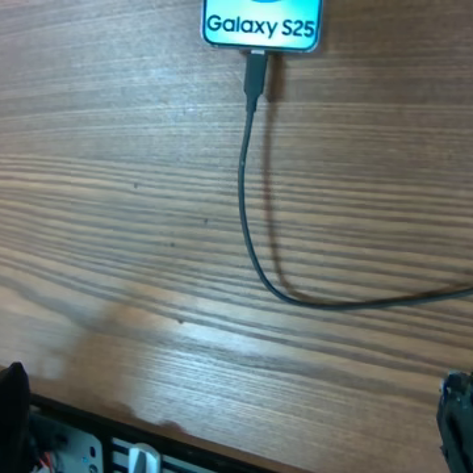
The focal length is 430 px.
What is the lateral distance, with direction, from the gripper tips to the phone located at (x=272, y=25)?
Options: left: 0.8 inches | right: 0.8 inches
right: 0.8 inches

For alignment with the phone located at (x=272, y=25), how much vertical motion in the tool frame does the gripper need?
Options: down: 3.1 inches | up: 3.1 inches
up: 3.1 inches

